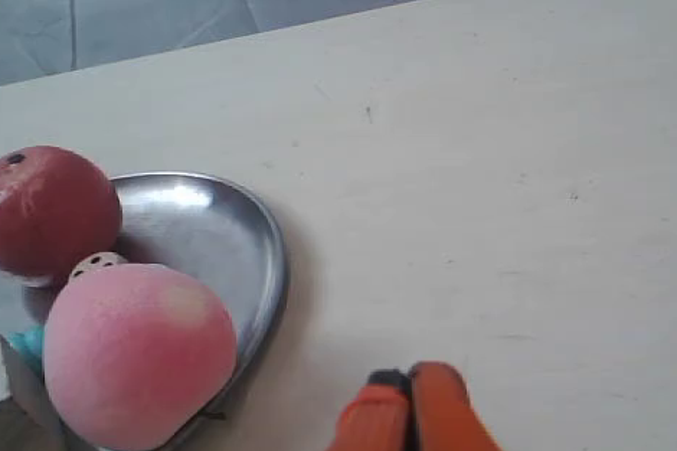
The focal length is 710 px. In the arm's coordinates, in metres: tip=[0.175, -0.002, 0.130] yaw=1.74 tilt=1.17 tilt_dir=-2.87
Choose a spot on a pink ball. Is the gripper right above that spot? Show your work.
Pink ball: pixel (137, 353)
Going straight down, the gripper lands: below the picture
Offset right in the picture ≈ -0.125 m
Offset up in the picture ≈ 0.098 m
Picture right, in the arm's axes = (cos(yaw), sin(yaw)) = (cos(1.74), sin(1.74)) = (-0.168, 0.986)
Picture up, in the arm's axes = (-sin(yaw), cos(yaw)) = (-0.986, -0.168)
Move = offset right · picture right + offset up · picture up = -0.125 · (-0.168, 0.986) + 0.098 · (-0.986, -0.168) = (-0.076, -0.140) m
New position = tip + move = (0.175, -0.002) + (-0.076, -0.140) = (0.099, -0.142) m
Distance to move = √((-0.076)² + (-0.140)²) = 0.159 m
Lined up (within 0.02 m)? 0.159 ≥ 0.02, so no
